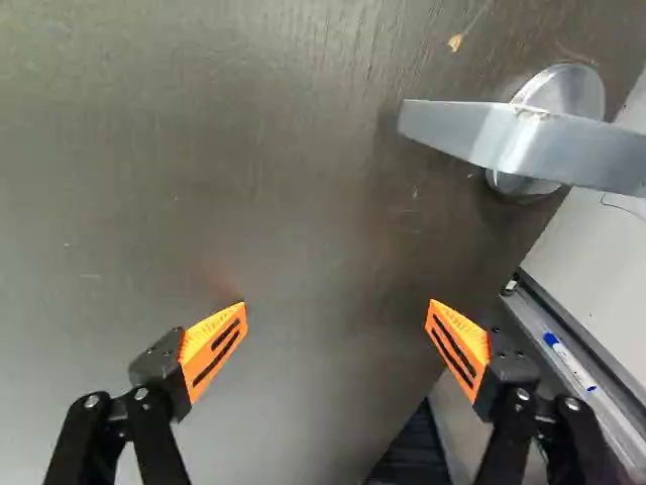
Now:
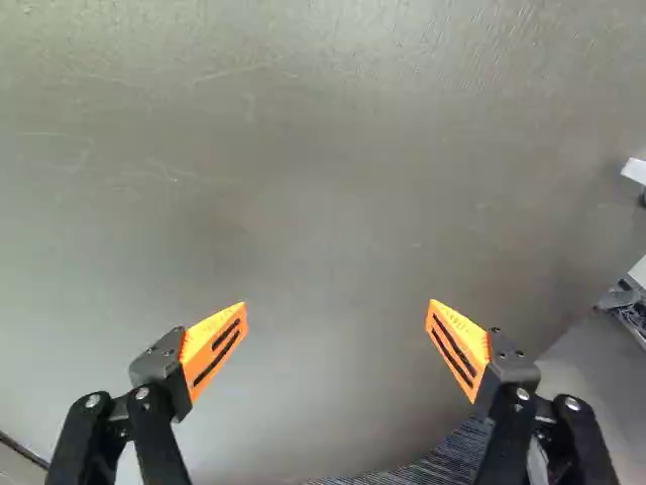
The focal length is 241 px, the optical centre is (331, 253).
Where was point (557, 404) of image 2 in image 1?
on the gripper
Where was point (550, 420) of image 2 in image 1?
on the gripper
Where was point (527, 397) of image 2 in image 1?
on the gripper
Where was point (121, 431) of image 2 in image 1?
on the gripper
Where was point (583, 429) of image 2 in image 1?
on the gripper
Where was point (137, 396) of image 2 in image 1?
on the gripper
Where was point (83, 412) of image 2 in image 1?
on the gripper
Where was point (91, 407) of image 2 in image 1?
on the gripper
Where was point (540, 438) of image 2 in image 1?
on the gripper
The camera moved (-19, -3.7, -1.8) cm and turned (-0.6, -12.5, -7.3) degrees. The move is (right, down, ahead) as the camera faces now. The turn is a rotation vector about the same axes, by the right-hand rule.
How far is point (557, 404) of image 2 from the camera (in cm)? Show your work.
Match in image 1: it moves with the camera, so can't triangulate
Estimated depth ≈ 10.3 cm
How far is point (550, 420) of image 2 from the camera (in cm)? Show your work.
Match in image 1: it moves with the camera, so can't triangulate
Estimated depth ≈ 9.9 cm
